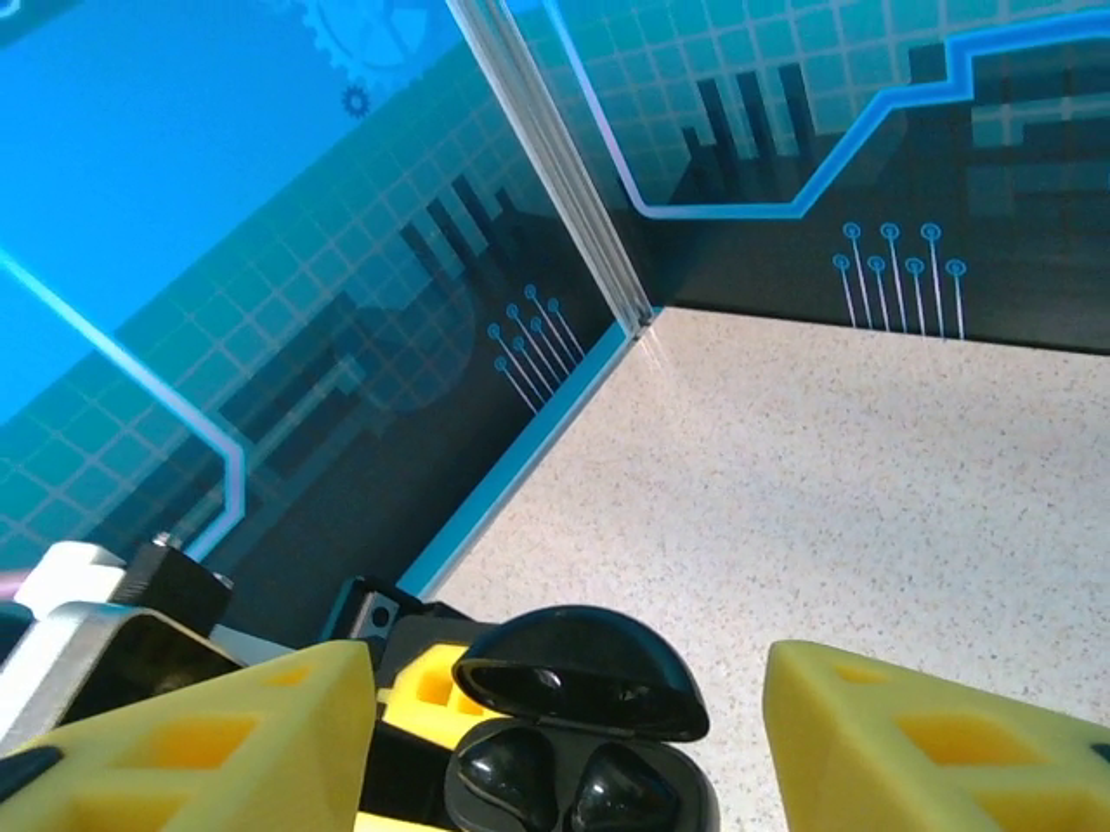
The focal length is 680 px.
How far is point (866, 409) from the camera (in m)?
0.667
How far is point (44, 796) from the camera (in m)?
0.057
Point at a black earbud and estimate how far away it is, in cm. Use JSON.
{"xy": [621, 796], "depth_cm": 12.4}
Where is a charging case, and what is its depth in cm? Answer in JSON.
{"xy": [587, 685], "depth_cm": 12.9}
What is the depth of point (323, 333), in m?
0.702
